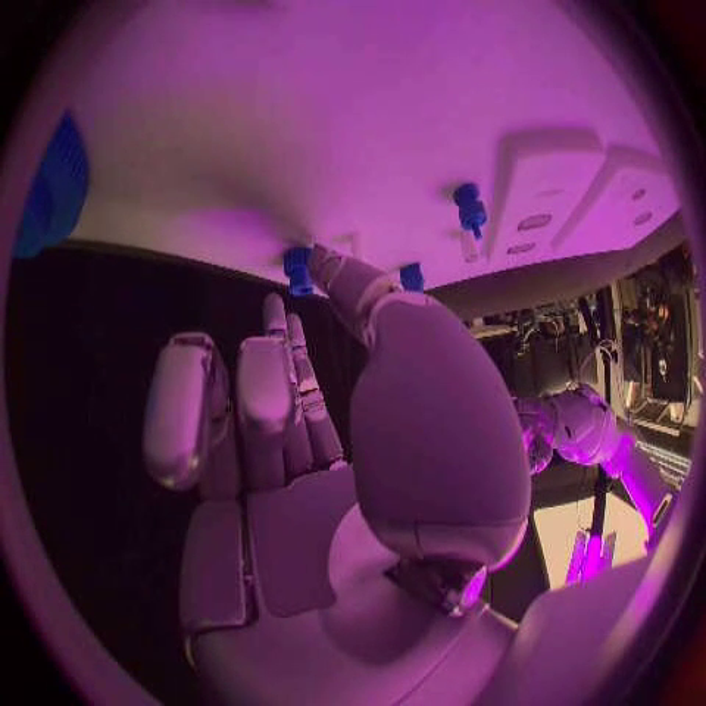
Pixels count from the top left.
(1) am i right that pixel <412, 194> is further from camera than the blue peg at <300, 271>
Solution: No.
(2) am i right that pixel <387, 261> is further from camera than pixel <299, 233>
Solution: Yes.
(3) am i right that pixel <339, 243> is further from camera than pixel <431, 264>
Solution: No.
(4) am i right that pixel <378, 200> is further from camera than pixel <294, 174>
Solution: Yes.
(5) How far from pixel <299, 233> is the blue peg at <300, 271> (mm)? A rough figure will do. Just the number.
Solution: 20
